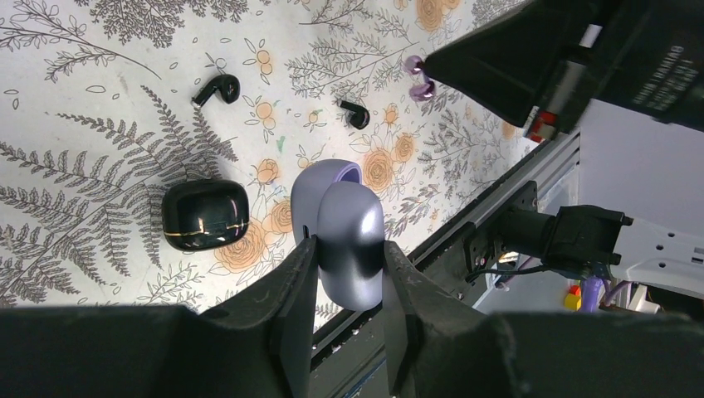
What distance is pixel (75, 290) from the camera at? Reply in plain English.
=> The estimated depth of pixel (75, 290) from the camera is 7.9 in.
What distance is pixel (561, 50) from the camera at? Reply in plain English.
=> The estimated depth of pixel (561, 50) from the camera is 7.0 in.
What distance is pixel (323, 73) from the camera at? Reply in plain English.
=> The estimated depth of pixel (323, 73) from the camera is 11.2 in.
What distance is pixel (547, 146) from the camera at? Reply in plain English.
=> The estimated depth of pixel (547, 146) from the camera is 23.8 in.
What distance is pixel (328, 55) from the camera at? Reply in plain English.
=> The estimated depth of pixel (328, 55) from the camera is 11.2 in.
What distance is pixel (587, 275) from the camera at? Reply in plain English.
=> The estimated depth of pixel (587, 275) from the camera is 16.4 in.
